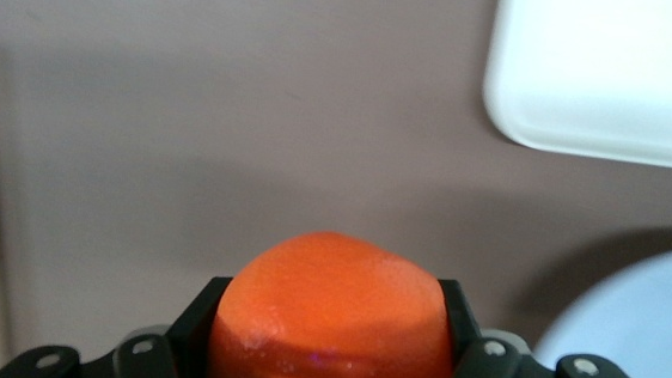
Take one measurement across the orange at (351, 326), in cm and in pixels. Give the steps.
Physical size: about 6.2 cm
Edge pixels: (213, 326), (447, 326)
Apparent size = 447 - 213 = 234 px
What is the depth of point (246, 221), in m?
0.30
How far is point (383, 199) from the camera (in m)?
0.29
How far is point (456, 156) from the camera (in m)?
0.28
